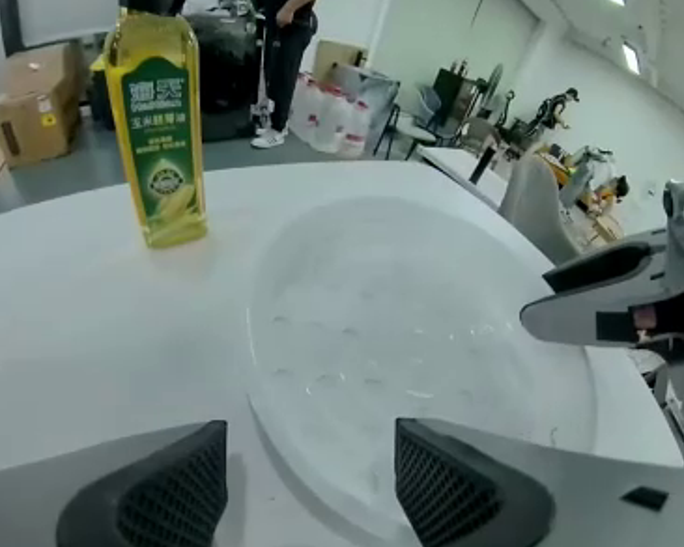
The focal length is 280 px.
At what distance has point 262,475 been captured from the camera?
0.114m

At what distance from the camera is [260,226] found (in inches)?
8.91

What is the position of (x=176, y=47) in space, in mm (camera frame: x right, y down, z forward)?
(-77, -112, 103)

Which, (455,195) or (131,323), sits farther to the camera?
(455,195)

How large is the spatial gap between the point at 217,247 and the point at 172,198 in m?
0.053

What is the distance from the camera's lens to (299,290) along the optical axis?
15.1 centimetres

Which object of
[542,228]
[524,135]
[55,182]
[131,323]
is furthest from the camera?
[524,135]

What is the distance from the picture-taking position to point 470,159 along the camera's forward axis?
1383 millimetres

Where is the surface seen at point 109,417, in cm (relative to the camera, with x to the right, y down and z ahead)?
(-11.8, 7.4, 10.6)

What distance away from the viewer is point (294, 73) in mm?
1652

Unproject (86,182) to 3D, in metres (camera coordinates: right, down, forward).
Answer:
(-1.469, -0.558, 1.234)

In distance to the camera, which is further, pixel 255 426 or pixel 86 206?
pixel 86 206

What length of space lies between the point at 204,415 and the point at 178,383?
2.3cm

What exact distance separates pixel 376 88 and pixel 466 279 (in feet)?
9.257

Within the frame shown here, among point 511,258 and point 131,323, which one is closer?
point 131,323

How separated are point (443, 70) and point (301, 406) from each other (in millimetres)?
4076

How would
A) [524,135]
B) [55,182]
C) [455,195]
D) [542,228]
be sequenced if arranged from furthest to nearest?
[524,135] → [55,182] → [542,228] → [455,195]

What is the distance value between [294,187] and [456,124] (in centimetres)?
378.4

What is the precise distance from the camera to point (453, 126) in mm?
3187

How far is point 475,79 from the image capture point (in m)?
3.365

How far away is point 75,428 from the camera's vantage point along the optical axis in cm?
9.6

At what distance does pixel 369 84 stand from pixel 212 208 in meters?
2.712

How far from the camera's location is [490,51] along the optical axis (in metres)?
3.205
